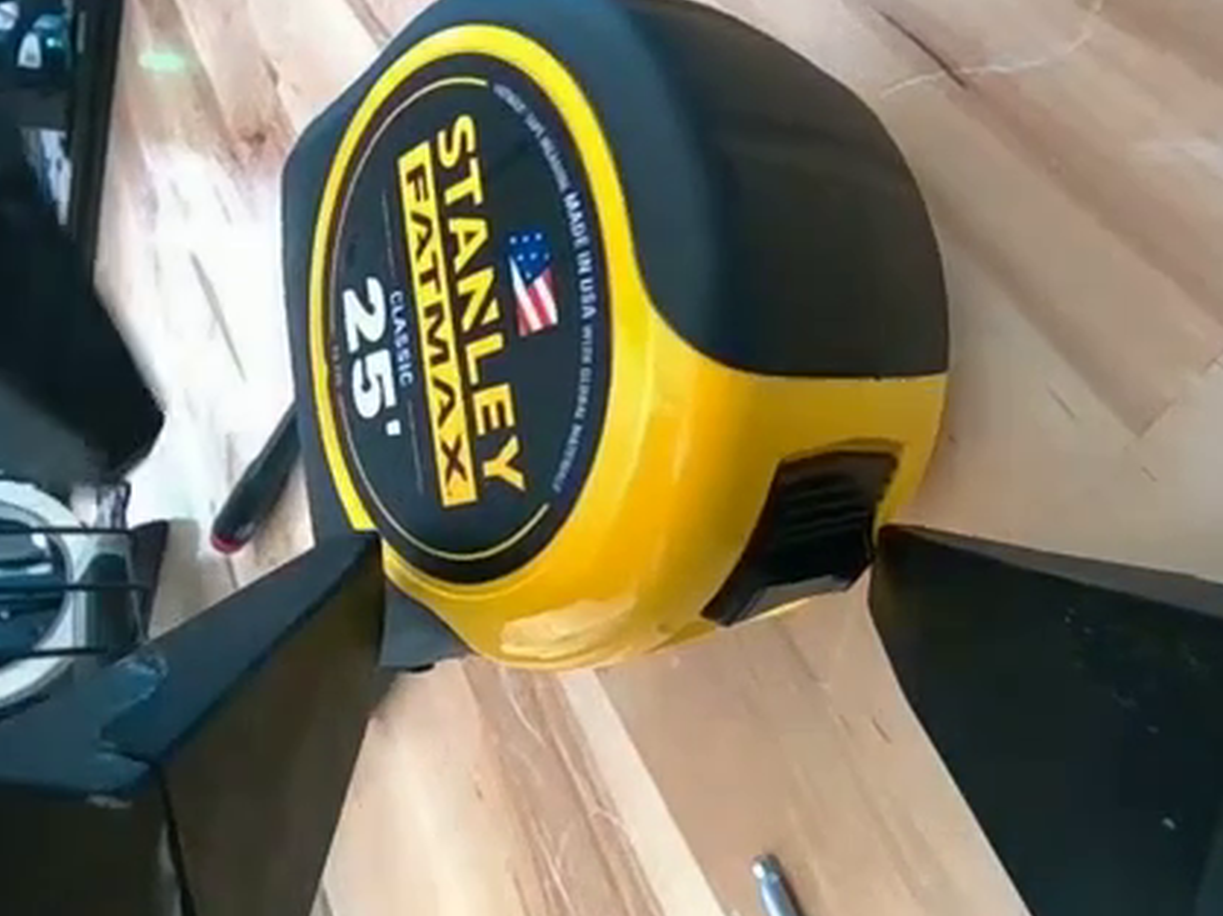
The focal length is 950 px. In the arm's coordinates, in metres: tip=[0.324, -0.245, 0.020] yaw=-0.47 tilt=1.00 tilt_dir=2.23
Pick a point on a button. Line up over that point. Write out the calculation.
Button: pixel (809, 523)
Where the gripper would land: (647, 573)
Gap right in the image ~ 0.022 m
Gap up in the image ~ 0.008 m
Image right, in the arm's axes = (cos(yaw), sin(yaw)) = (cos(-0.47), sin(-0.47)) = (0.892, -0.453)
Image up, in the arm's axes = (-sin(yaw), cos(yaw)) = (0.453, 0.892)
Move = gap right * image right + gap up * image up = 0.022 * (0.892, -0.453) + 0.008 * (0.453, 0.892) = (0.023, -0.003) m
Target = tip + move = (0.324, -0.245) + (0.023, -0.003) = (0.347, -0.248) m
Length of the move = sqrt(0.023**2 + (-0.003)**2) = 0.023 m
Lined up before moving (within 0.02 m)? 0.023 >= 0.02, so no
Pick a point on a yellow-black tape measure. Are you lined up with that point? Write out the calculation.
Yellow-black tape measure: pixel (582, 313)
Where the gripper would land: (647, 573)
Gap right in the image ~ 0.014 m, ignoring height (the point only appears left of the landing spot because of the viewpoint)
Gap up in the image ~ 0.027 m
Image right, in the arm's axes = (cos(yaw), sin(yaw)) = (cos(-0.47), sin(-0.47)) = (0.892, -0.453)
Image up, in the arm's axes = (-sin(yaw), cos(yaw)) = (0.453, 0.892)
Move = gap right * image right + gap up * image up = 0.014 * (0.892, -0.453) + 0.027 * (0.453, 0.892) = (0.025, 0.018) m
Target = tip + move = (0.324, -0.245) + (0.025, 0.018) = (0.349, -0.227) m
Length of the move = sqrt(0.025**2 + 0.018**2) = 0.031 m
Lined up (within 0.02 m)? 0.031 >= 0.02, so no
